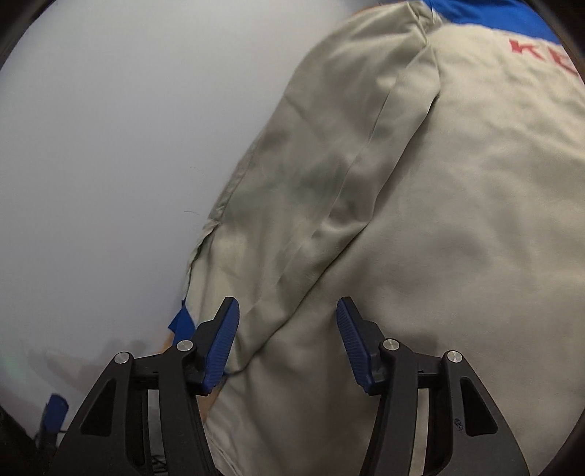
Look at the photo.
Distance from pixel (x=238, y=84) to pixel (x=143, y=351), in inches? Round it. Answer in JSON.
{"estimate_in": 12}
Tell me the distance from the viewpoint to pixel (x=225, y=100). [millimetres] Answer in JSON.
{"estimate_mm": 180}
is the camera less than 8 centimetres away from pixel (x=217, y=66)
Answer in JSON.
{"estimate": false}
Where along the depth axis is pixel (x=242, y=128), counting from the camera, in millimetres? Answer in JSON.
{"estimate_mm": 201}
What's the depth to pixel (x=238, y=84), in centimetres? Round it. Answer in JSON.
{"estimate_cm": 18}
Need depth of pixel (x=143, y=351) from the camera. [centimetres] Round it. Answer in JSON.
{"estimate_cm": 20}
